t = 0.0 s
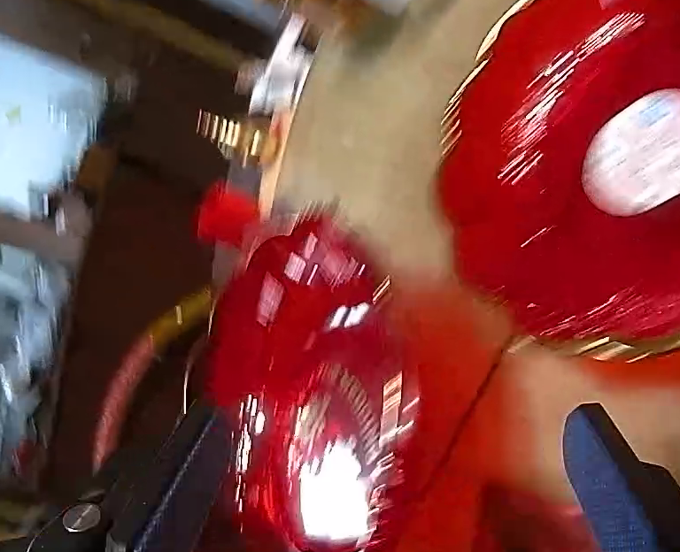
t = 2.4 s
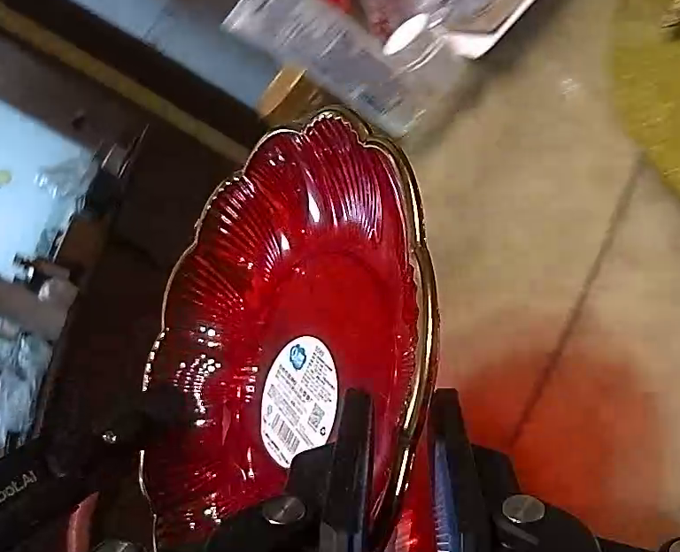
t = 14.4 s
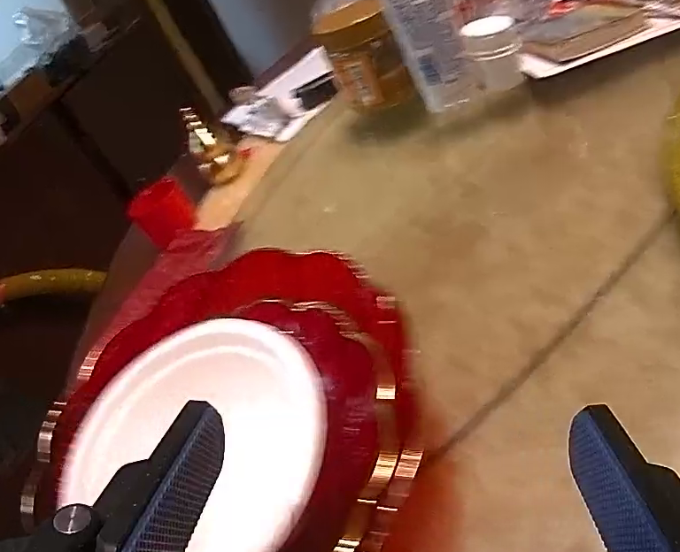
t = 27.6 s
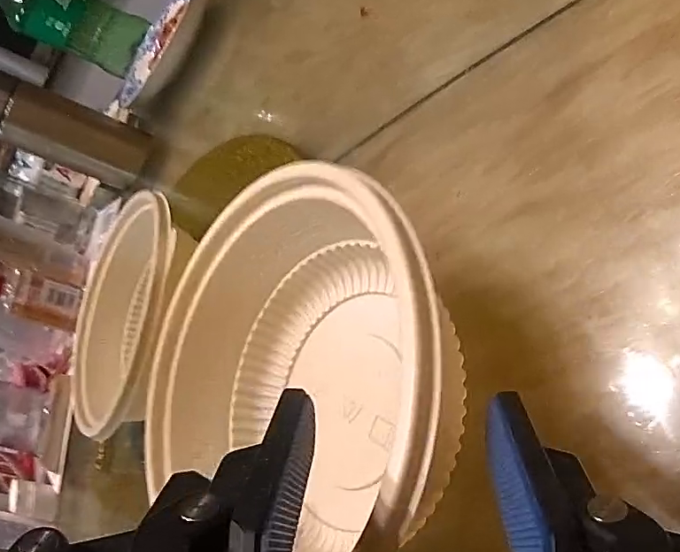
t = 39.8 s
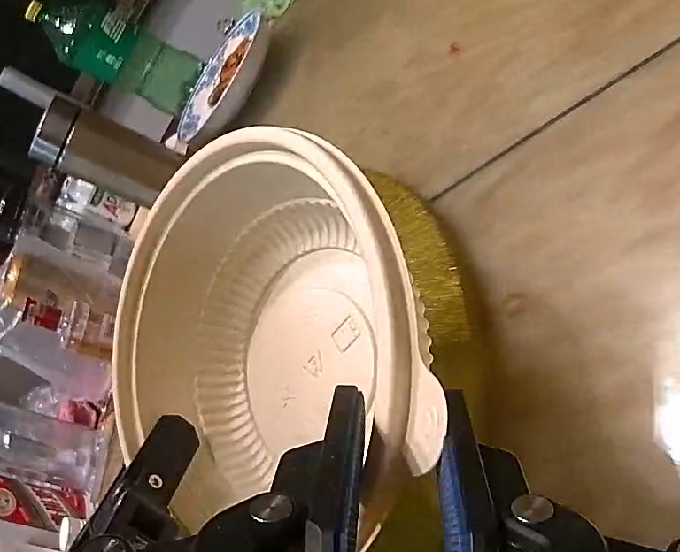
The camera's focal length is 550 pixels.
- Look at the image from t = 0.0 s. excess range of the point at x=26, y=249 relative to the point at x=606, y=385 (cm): 92
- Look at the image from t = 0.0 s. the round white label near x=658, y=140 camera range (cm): 15
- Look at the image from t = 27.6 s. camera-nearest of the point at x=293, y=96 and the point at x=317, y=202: point at x=317, y=202
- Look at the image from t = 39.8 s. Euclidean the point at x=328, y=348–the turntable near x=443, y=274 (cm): 8
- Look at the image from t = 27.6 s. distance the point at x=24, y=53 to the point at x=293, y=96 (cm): 140
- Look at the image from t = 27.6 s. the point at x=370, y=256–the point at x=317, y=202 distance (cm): 3
